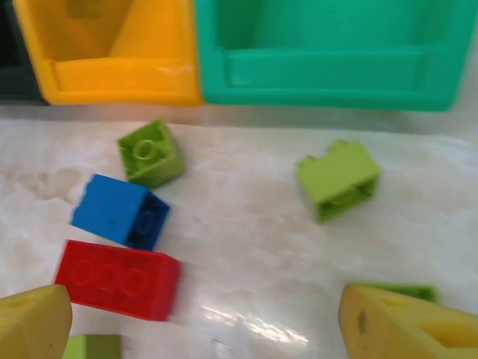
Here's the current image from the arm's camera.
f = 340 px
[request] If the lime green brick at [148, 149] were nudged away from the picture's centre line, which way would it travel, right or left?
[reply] Left.
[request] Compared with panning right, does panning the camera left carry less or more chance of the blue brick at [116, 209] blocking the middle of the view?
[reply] More.
